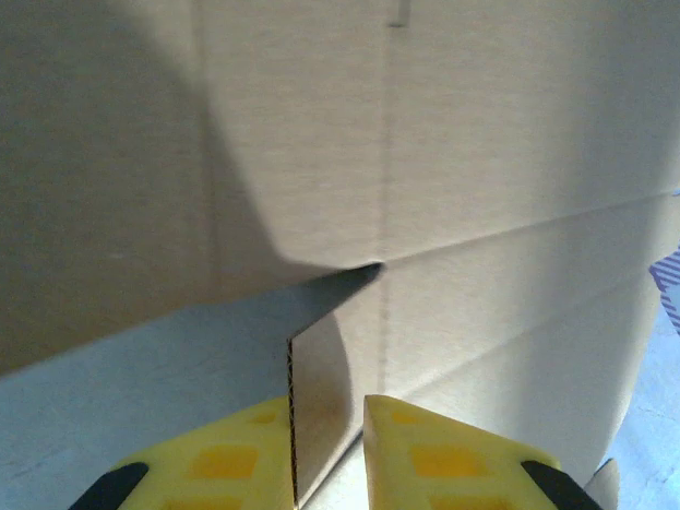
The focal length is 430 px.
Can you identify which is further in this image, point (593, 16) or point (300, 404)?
point (593, 16)

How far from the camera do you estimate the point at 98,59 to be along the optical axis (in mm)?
65

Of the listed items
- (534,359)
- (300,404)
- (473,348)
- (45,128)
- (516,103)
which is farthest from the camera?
(534,359)

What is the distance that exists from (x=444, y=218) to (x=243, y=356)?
120mm

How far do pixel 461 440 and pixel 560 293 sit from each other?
0.427 ft

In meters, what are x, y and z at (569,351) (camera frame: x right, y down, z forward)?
(0.107, 0.045, 0.201)

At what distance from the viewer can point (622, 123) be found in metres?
0.165

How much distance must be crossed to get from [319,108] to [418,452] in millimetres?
67

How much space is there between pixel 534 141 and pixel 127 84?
0.118 m

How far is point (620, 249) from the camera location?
0.202 meters

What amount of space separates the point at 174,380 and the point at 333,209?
0.400ft

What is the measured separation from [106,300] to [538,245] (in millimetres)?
140

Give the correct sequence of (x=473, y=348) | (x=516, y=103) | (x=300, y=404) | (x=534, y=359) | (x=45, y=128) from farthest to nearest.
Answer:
(x=534, y=359)
(x=473, y=348)
(x=516, y=103)
(x=300, y=404)
(x=45, y=128)

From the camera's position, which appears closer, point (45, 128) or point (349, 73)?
point (45, 128)

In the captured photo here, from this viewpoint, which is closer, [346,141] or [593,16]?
[346,141]

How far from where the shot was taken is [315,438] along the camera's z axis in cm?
9.4

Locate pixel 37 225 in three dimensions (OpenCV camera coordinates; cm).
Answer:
(-4.9, -0.5, 6.8)

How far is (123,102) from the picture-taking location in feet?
0.227

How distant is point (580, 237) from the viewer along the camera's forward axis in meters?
0.173

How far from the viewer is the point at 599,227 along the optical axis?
0.181 metres

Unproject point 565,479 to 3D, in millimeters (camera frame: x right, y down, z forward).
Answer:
(32, 31, 60)

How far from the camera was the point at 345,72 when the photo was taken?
8.9cm

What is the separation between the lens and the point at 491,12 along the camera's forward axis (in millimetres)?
106
